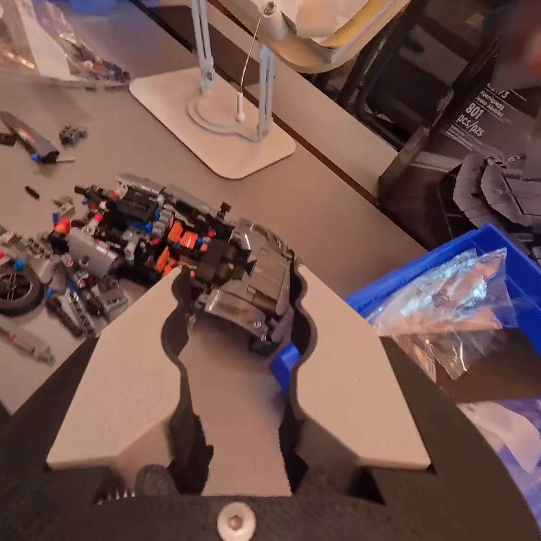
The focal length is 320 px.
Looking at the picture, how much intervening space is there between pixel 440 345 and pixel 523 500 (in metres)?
0.309

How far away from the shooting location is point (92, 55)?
0.476 m

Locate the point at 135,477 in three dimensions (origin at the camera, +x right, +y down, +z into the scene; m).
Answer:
(-0.027, 0.042, 0.059)

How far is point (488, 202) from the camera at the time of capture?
0.432 metres

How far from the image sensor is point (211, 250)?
314mm

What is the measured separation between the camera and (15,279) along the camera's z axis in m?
0.258

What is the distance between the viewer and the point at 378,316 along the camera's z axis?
31.4 centimetres

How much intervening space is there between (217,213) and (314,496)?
314 millimetres

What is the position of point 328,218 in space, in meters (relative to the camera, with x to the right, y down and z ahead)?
(0.077, -0.069, 0.467)

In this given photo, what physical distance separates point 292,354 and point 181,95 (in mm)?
438

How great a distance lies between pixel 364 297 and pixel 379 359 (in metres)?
0.187

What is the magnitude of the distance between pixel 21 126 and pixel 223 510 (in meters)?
0.463

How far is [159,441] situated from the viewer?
2.47 inches

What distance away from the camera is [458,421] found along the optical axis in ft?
0.233

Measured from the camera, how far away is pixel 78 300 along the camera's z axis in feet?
0.893

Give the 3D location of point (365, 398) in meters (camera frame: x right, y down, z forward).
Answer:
(0.021, 0.030, 0.075)

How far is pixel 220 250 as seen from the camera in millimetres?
317

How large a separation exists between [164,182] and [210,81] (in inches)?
8.94
